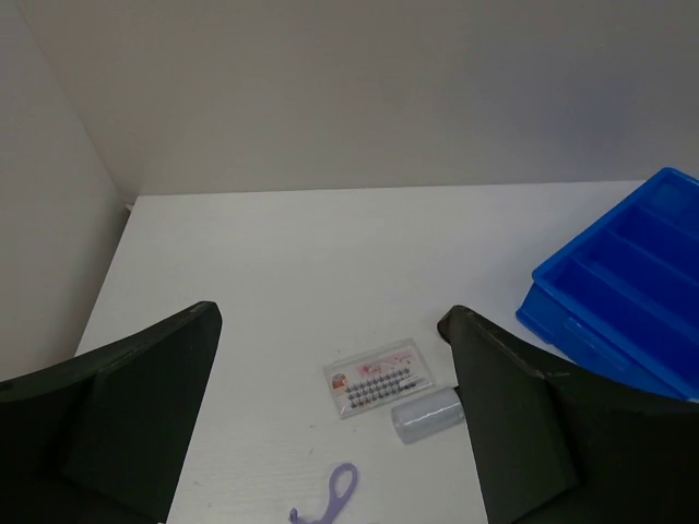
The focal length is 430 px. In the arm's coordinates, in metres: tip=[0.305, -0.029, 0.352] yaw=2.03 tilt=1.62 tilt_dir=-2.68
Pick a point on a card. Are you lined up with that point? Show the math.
Card: pixel (379, 377)
Going straight down, the gripper lands: below the image
Gap right in the image: about 0.045 m
Gap up in the image: about 0.153 m
Image right, in the arm's axes = (cos(yaw), sin(yaw)) = (cos(2.03), sin(2.03)) = (-0.443, 0.896)
Image up, in the arm's axes = (-sin(yaw), cos(yaw)) = (-0.896, -0.443)
Move = gap right * image right + gap up * image up = 0.045 * (-0.443, 0.896) + 0.153 * (-0.896, -0.443) = (-0.157, -0.027) m
New position = tip + move = (0.305, -0.029) + (-0.157, -0.027) = (0.148, -0.056) m
Distance to move = sqrt((-0.157)^2 + (-0.027)^2) = 0.159 m
Lined up (within 0.02 m)? 0.159 >= 0.02, so no
